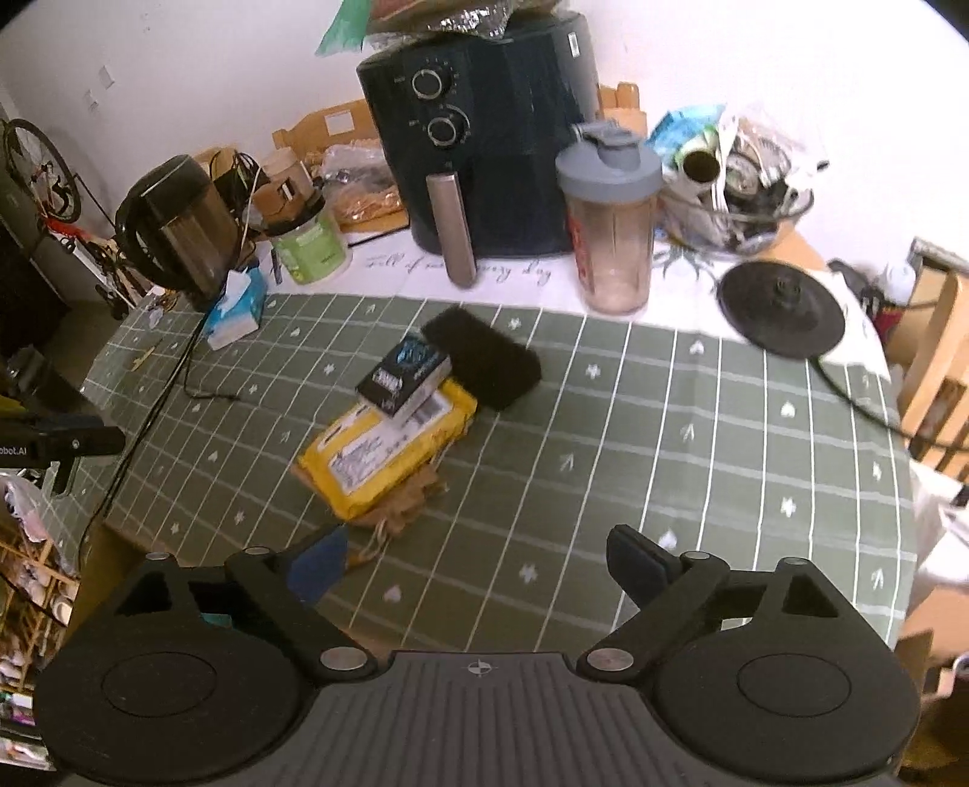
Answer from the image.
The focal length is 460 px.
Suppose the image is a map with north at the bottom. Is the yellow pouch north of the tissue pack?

Yes

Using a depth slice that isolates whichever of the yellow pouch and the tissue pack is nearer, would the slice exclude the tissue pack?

Yes

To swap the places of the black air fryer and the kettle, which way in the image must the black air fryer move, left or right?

Left

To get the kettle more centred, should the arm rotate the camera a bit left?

Yes

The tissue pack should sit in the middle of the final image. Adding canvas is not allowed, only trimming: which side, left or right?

Right

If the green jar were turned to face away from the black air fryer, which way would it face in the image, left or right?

Left

